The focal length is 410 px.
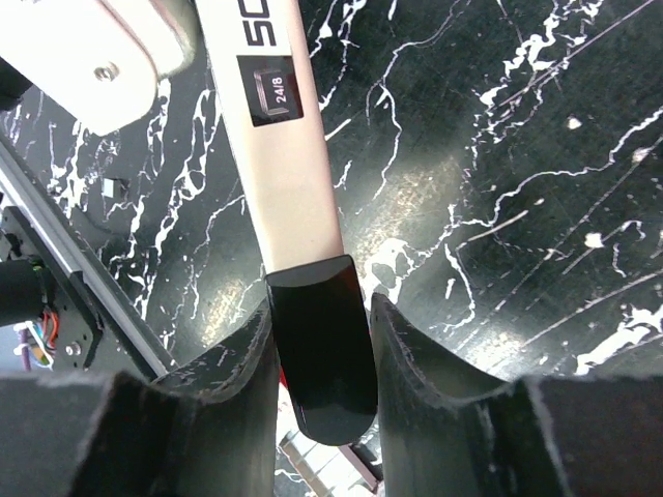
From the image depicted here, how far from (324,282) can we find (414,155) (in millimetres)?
108

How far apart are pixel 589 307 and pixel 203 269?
239mm

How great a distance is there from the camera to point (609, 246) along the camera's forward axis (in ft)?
0.537

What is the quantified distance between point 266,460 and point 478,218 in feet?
0.464

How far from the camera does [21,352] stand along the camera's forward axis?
18.64 inches

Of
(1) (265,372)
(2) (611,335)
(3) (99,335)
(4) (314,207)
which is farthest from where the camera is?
(3) (99,335)

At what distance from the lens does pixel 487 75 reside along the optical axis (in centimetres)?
18.0

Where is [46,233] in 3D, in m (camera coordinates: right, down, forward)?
(-0.297, -0.020, 0.411)

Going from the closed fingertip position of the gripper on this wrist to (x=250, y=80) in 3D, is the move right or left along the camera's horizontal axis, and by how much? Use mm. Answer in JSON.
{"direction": "left", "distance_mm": 21}

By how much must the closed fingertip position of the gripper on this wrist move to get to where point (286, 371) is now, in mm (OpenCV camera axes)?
(-13, 16, -27)

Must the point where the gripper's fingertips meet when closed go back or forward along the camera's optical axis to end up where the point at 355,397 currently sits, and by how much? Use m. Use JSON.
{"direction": "back", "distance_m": 0.023}

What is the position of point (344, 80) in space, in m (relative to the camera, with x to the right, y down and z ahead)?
(0.005, -0.093, 0.217)

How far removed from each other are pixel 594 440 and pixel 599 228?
160 mm

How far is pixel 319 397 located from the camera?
124mm

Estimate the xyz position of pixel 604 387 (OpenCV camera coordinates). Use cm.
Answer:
(2.3, 1.1, 3.4)

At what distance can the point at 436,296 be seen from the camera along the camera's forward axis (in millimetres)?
205

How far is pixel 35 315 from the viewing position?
399mm

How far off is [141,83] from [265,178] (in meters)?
0.039

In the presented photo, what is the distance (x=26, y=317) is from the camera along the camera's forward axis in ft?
1.278

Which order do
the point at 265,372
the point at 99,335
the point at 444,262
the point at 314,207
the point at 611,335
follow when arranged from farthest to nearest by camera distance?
the point at 99,335
the point at 444,262
the point at 611,335
the point at 314,207
the point at 265,372

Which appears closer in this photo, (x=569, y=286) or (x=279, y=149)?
(x=279, y=149)

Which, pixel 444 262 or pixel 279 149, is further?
pixel 444 262

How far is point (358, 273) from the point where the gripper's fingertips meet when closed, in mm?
79

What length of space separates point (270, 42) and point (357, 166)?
118mm

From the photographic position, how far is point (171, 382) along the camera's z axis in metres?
0.071

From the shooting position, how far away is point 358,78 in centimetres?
21.2

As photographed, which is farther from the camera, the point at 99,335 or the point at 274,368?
the point at 99,335
